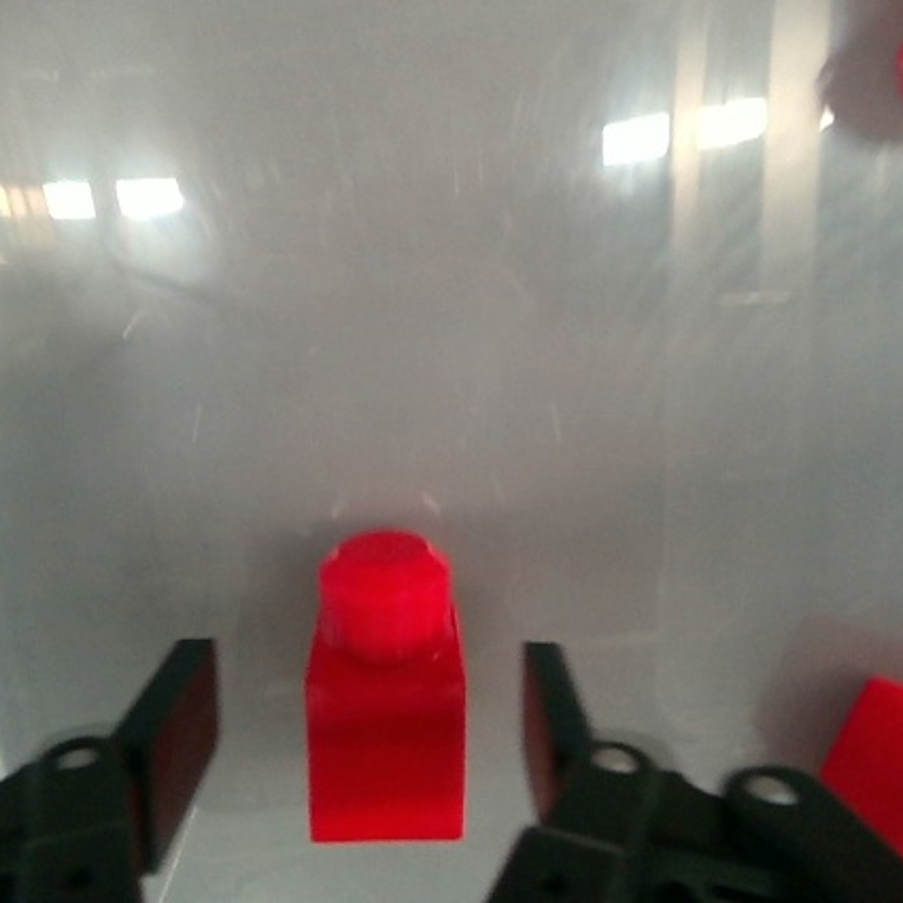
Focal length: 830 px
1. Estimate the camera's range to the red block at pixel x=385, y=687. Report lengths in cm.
15.4cm
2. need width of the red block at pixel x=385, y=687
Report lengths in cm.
3.0cm
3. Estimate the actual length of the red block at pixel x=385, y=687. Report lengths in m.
0.060m
